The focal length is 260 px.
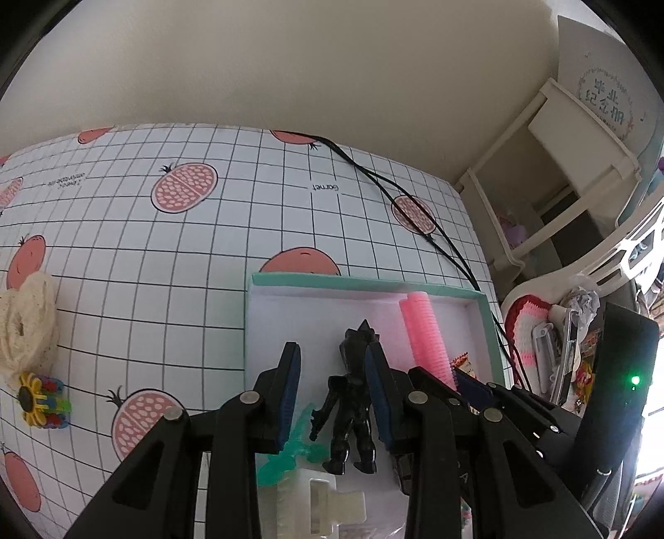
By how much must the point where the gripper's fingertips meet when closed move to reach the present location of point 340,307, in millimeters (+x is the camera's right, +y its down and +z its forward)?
(7, -18, 64)

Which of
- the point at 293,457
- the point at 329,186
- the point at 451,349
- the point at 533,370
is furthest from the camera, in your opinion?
the point at 533,370

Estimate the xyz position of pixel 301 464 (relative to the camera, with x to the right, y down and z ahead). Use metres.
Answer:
(-0.020, 0.117, 0.136)

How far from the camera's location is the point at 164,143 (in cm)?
20.6

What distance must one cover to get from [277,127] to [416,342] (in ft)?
1.179

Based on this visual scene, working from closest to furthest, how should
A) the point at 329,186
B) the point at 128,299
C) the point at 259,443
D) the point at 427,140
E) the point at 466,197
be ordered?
the point at 259,443, the point at 128,299, the point at 329,186, the point at 427,140, the point at 466,197

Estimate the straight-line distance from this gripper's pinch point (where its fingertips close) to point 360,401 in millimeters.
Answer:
52

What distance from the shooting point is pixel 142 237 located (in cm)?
16.4

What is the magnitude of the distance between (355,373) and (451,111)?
41.2 cm

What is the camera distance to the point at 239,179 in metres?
0.219

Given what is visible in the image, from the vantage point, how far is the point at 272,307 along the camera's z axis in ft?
0.579

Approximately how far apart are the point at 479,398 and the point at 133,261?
0.279 metres

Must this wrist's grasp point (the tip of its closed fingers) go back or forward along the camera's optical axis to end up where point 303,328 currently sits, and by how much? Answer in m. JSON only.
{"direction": "forward", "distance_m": 0.048}

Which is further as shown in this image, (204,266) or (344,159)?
(344,159)

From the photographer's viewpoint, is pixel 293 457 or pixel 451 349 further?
pixel 451 349

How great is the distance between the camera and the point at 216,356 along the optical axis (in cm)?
15.4

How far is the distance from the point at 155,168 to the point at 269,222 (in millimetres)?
139

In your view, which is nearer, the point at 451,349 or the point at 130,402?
the point at 130,402

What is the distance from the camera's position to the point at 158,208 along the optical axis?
178 millimetres

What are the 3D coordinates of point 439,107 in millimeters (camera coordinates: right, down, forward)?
(172, -282, 307)

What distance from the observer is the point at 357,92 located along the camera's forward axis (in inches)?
11.50

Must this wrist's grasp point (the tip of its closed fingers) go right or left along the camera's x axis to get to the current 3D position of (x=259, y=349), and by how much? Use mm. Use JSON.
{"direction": "left", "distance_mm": 48}

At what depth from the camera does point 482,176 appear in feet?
1.337

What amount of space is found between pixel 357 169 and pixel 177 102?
0.954 ft

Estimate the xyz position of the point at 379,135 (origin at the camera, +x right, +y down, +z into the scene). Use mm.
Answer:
(80, -246, 363)

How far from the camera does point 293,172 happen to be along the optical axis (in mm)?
247

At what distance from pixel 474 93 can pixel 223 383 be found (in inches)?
19.19
